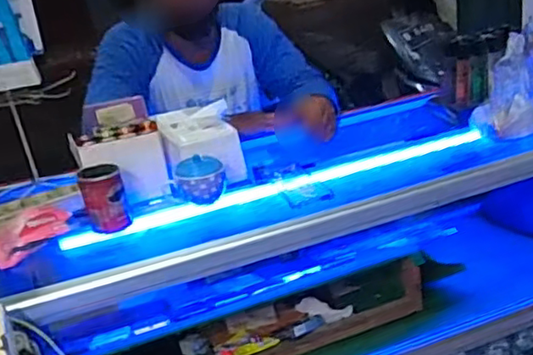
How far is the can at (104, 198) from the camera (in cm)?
102.1
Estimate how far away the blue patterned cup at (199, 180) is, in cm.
107.4
